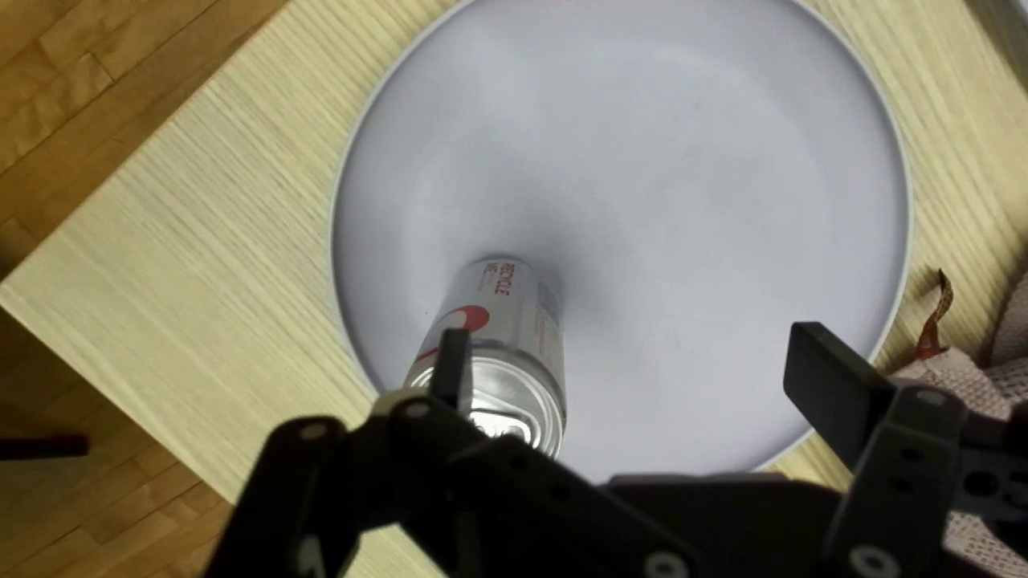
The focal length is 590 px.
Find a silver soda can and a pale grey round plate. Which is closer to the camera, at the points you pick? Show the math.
Silver soda can: pixel (514, 321), depth ≈ 20.8 cm
Pale grey round plate: pixel (683, 201), depth ≈ 27.3 cm
Comparison: 20.8 < 27.3
Closer to the camera: silver soda can
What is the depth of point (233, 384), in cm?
30.5
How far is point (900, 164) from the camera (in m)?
0.255
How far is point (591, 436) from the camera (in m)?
0.310
